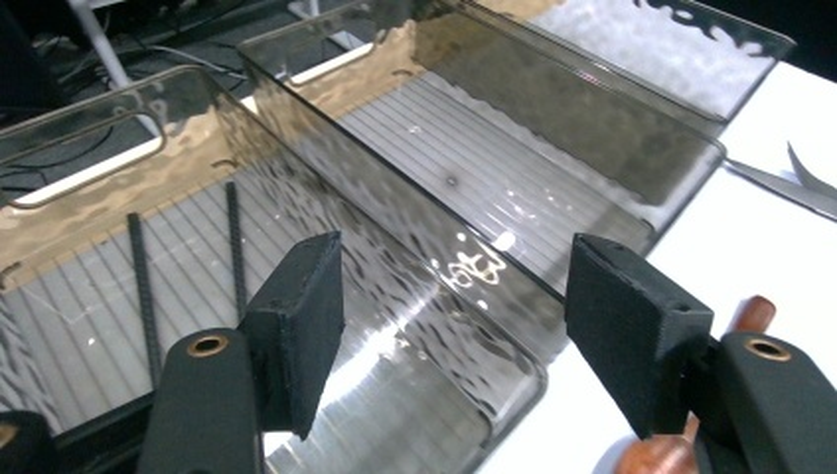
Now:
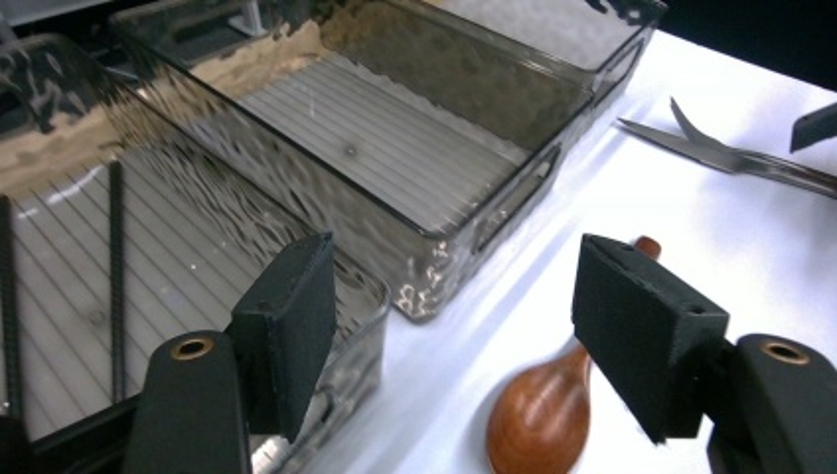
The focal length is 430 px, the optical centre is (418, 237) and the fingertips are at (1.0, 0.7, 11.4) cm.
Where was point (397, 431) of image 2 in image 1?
out of view
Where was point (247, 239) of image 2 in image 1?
[367, 279]
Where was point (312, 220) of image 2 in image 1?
[428, 260]
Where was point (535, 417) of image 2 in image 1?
out of view
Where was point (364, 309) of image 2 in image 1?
[503, 376]
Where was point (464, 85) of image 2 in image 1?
[570, 120]
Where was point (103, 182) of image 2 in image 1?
[220, 203]
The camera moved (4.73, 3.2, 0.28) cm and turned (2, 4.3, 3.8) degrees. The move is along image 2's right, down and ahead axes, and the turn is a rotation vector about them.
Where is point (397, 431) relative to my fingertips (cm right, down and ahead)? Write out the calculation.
Same point in image 1: out of view, so can't triangulate
Estimated depth ≈ 19.8 cm
Right of the camera = (x - centre x) × depth / focal length = (397 - 418) × 19.8 / 430 = -1.0 cm
Down from the camera = (y - centre y) × depth / focal length = (431 - 237) × 19.8 / 430 = 8.9 cm
From the fingertips = (right, down, depth) - fingertips = (-1.0, 8.9, 19.8) - (1.0, 0.7, 11.4) = (-2.0, 8.2, 8.4) cm
Would the fingertips close on that exact spot? no
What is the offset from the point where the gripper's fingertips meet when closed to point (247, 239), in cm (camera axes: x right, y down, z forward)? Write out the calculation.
Same point in image 1: (367, 279)
Lens distortion: small
Without the rotation = (367, 279) rotated by (-2, -4.3, -3.8) degrees = (337, 299)
Parallax in x = 337 - 247 = 90 px
Pixels from centre = 337 - 418 = -81 px
Depth = (focal length × move right - pixels from centre × move ahead) / parallax = (430 × 4.73 - (-81) × 0.28) / 90 = (2033.9 - (-22.68)) / 90 = 2056.58 / 90 = 22.9 cm
Right of the camera = (x - centre x) × depth / focal length = (247 - 418) × 22.9 / 430 = -9.1 cm
Down from the camera = (y - centre y) × depth / focal length = (239 - 237) × 22.9 / 430 = 0.1 cm
From the fingertips = (right, down, depth) - fingertips = (-9.1, 0.1, 22.9) - (1.0, 0.7, 11.4) = (-10.1, -0.6, 11.5) cm
Would the fingertips close on that exact spot? no
